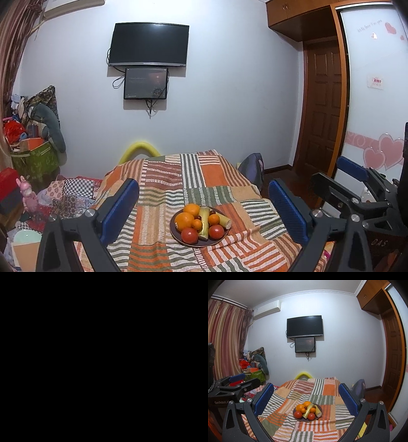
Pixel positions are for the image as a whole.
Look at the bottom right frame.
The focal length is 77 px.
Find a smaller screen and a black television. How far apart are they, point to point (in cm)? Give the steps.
Smaller screen: at (305, 344), depth ≈ 144.7 cm
Black television: at (305, 326), depth ≈ 140.6 cm
Gap in the image plane ≈ 38.1 cm
Depth gap = 144.7 - 140.6 = 4.1 cm
Total distance = √(gap in the image plane² + depth gap²) = √(38.1² + 4.1²) = 38.3 cm
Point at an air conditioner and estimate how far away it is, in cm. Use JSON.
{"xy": [267, 310], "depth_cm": 140.7}
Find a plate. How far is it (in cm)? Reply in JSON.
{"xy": [316, 418], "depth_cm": 37.4}
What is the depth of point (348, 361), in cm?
143.1
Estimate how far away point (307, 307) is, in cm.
140.0
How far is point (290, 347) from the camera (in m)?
1.586
